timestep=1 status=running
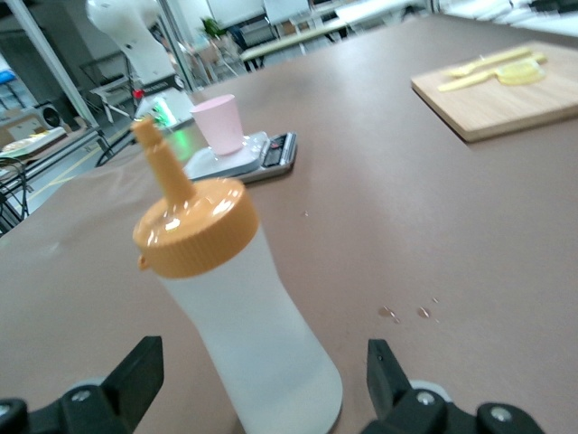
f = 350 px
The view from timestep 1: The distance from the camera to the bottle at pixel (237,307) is 15.4 cm.
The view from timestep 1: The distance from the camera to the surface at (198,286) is 14.4 cm.
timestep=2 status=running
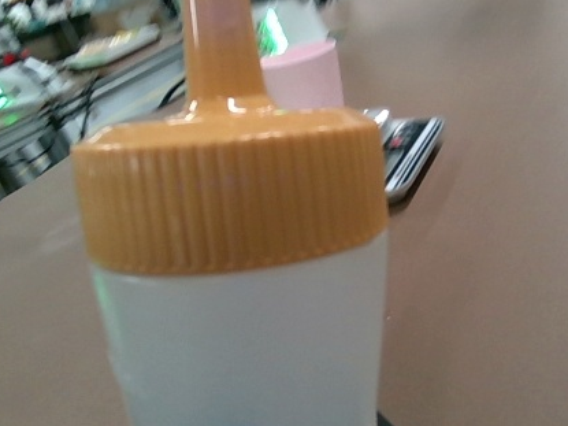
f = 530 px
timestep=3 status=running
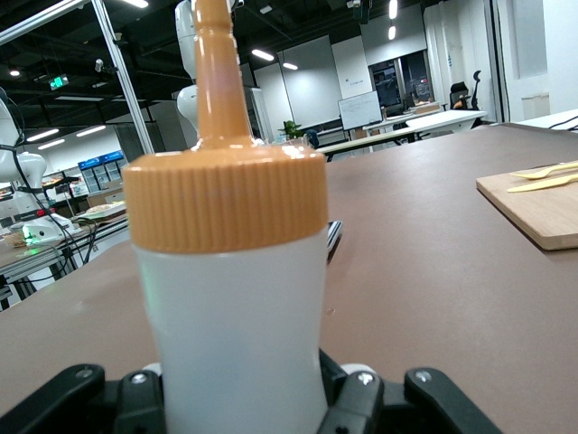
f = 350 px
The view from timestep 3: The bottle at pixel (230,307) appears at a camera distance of 8.0 cm.
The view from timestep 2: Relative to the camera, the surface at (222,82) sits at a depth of 9.5 cm.
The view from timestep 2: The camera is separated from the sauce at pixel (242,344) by 8.2 cm.
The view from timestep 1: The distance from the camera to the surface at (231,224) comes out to 14.0 cm.
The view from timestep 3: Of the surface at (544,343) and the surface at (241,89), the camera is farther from the surface at (544,343).
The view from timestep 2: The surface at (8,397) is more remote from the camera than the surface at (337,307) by 29.9 cm.
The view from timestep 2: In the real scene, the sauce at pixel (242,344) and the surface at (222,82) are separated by 4.5 cm, point to point.
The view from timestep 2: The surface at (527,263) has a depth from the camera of 32.9 cm.
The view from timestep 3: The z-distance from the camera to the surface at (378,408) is 9.8 cm.
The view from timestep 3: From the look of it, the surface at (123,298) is 55.7 cm from the camera.
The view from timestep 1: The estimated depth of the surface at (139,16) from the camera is 103.5 cm.
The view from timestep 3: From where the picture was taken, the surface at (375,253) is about 47.8 cm away.
